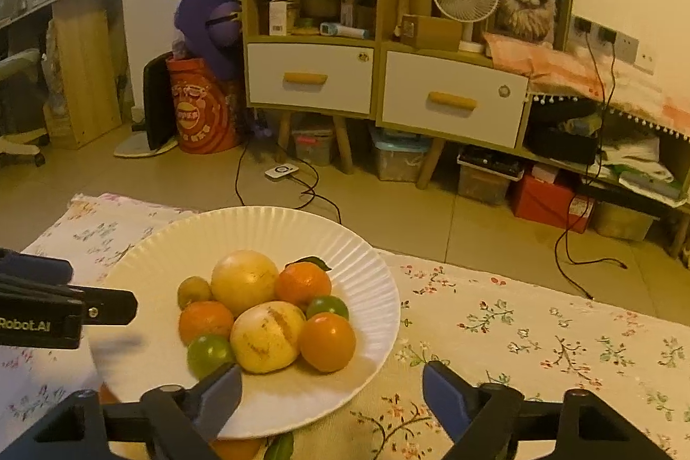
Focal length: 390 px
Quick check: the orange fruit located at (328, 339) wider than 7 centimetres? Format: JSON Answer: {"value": false}
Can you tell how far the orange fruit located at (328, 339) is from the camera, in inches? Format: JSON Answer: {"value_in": 8.4}
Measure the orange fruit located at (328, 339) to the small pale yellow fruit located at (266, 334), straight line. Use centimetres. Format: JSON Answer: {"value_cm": 3.6}
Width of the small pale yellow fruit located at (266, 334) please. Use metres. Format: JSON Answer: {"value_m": 0.044}
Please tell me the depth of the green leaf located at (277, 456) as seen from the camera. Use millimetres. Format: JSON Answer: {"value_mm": 208}
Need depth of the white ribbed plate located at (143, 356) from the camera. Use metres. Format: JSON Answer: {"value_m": 0.227}
